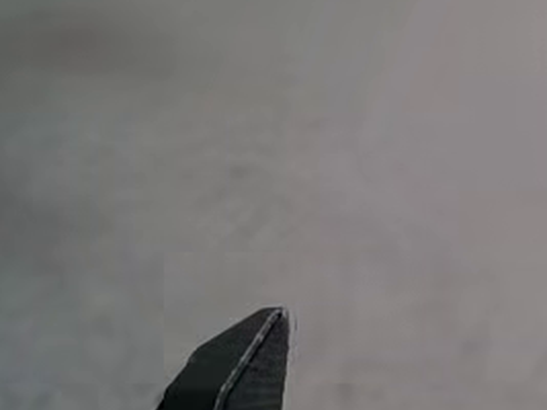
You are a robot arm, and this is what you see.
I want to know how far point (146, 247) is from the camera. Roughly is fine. about 22 centimeters
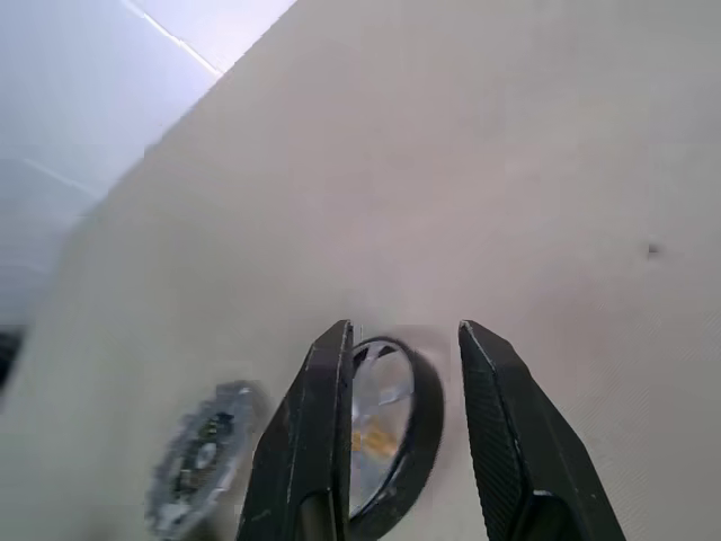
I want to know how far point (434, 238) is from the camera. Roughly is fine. about 20 centimeters
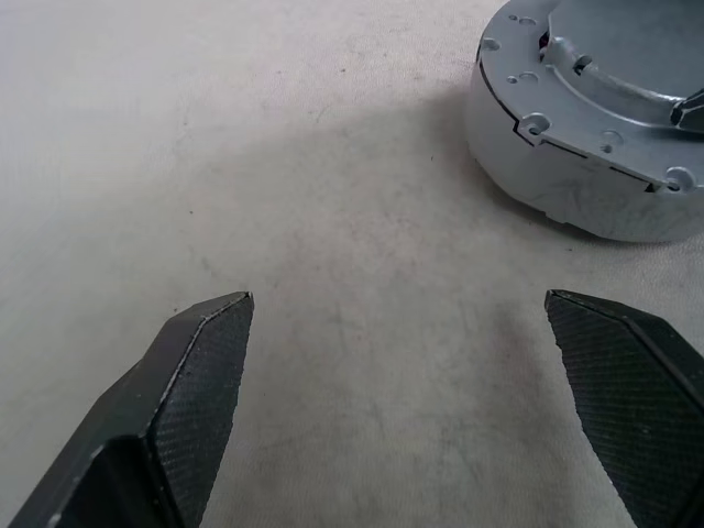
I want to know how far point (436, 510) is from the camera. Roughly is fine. about 9 centimeters
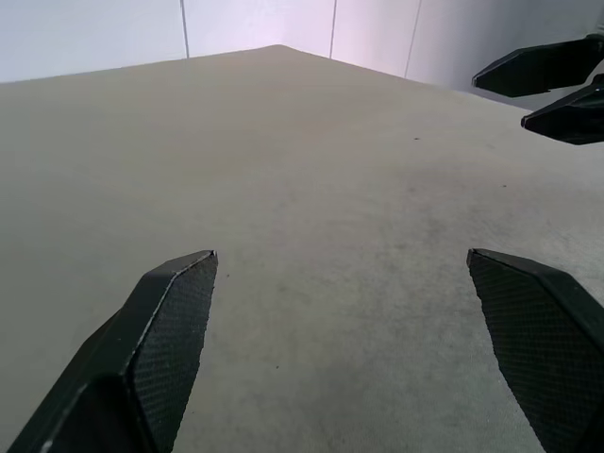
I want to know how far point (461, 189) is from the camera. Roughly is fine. about 29 centimeters
